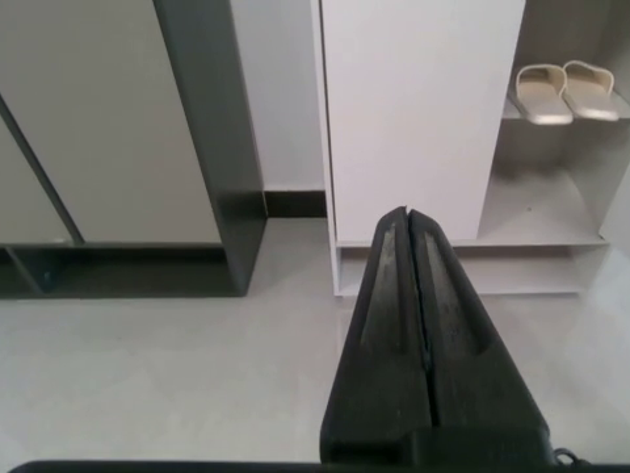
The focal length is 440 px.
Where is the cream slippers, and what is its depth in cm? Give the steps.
Pixel: (571, 92)
Edges: (513, 96), (611, 89)
Size in pixels = sqrt((611 - 513)^2 + (96 - 89)^2) = 98 px
Physical size: about 15.8 cm
Distance = focal length * physical size / size in pixels = 440 * 15.8 / 98 = 70.9 cm
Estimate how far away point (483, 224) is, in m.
0.79
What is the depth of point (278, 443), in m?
0.65
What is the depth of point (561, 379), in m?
0.72
